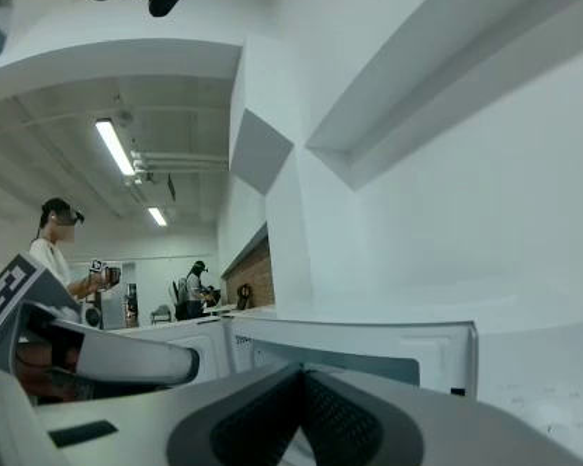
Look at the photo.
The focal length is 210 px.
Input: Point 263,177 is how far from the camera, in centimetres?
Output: 86.9
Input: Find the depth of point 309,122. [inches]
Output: 23.7
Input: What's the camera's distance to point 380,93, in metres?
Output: 0.445
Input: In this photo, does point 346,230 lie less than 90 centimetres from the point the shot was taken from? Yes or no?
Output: Yes.
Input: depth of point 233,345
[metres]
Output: 0.310
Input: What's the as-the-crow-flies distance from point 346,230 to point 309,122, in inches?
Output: 13.4
